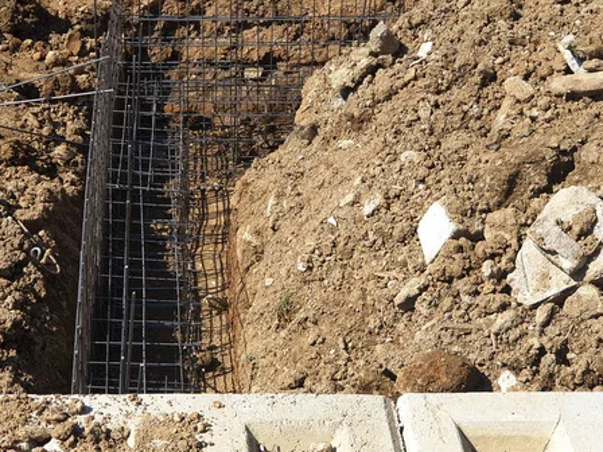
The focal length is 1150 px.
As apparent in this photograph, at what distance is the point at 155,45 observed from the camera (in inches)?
375

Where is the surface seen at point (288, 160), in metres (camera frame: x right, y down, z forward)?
(-0.09, -0.48, 8.43)

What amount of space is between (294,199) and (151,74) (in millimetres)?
2299

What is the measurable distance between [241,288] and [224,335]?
34 cm

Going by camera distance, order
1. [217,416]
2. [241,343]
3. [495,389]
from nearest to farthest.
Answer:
1. [217,416]
2. [495,389]
3. [241,343]

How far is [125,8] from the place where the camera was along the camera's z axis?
31.8 ft

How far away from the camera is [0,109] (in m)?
8.45

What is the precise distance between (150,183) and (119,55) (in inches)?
46.1

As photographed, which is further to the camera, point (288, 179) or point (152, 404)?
point (288, 179)

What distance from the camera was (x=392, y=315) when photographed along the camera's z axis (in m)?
6.57

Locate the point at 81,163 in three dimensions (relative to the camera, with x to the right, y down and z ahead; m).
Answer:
(-1.58, -0.45, 8.25)

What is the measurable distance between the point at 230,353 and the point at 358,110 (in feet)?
6.33

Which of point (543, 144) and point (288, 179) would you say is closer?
point (543, 144)

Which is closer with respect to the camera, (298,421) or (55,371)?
(298,421)

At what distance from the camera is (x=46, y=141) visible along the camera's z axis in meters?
8.30

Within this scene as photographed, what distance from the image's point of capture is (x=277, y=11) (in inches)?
380

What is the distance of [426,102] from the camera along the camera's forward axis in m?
7.51

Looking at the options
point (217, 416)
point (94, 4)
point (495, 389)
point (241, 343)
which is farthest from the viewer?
point (94, 4)

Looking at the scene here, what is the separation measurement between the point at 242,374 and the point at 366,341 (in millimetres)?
972

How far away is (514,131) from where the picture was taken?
696cm

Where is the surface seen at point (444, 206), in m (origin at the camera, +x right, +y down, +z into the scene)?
(0.83, -0.11, 6.63)

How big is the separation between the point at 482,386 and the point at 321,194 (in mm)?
2160

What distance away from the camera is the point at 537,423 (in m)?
4.89
